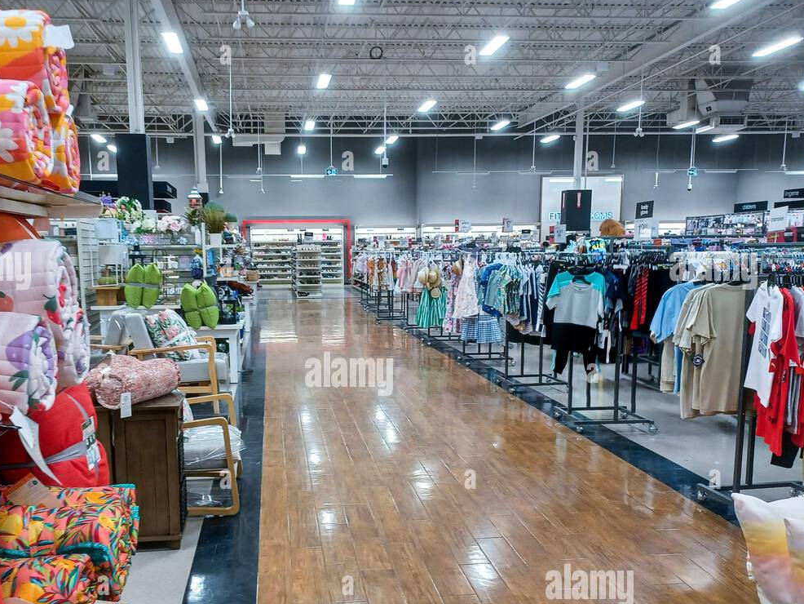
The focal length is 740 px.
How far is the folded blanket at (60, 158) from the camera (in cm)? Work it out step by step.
Edges: (70, 116), (60, 193)
Actual size ≈ 17.4 cm
Size in the image = sqrt((70 - 60)^2 + (193 - 116)^2) = 78 px
Depth = focal length * actual size / size in the image = 740 * 17.4 / 78 = 165.1 cm
